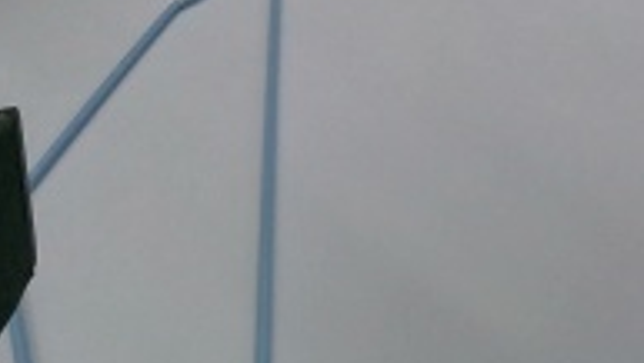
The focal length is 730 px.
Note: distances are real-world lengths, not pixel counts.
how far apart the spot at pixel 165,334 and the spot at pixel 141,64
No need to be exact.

~13 cm.

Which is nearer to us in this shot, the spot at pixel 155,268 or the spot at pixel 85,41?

The spot at pixel 155,268.

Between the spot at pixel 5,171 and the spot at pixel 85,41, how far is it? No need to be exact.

~26 cm.

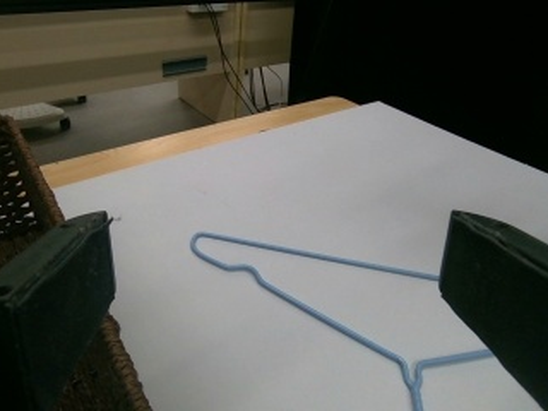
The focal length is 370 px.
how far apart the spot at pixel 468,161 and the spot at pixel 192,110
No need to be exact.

~170 cm.

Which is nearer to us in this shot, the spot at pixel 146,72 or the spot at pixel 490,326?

The spot at pixel 490,326.

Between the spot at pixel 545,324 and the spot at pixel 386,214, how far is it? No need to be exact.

~38 cm.

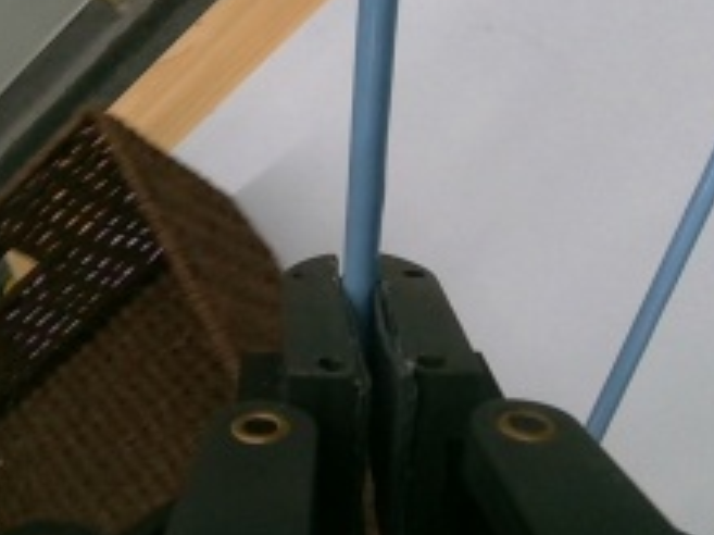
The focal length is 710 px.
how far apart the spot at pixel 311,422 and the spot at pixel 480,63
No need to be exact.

~34 cm.

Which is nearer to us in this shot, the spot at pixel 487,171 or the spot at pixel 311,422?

The spot at pixel 311,422.

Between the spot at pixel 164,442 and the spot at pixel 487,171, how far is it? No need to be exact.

~23 cm.

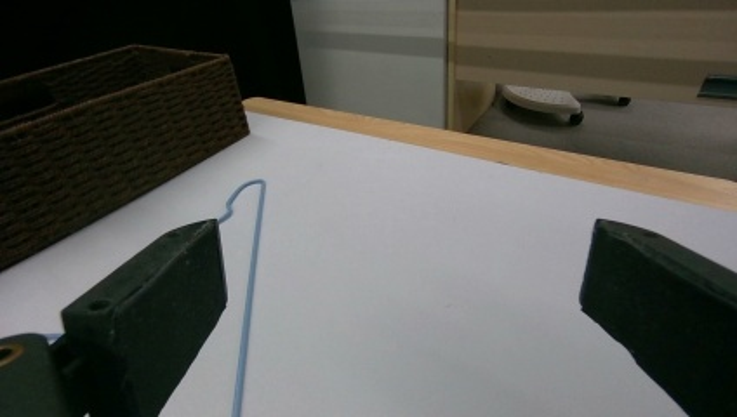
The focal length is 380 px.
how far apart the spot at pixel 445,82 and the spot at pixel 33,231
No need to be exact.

~139 cm.

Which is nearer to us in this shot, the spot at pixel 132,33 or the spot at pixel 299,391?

The spot at pixel 299,391.

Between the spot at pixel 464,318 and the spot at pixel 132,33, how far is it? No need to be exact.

~121 cm.

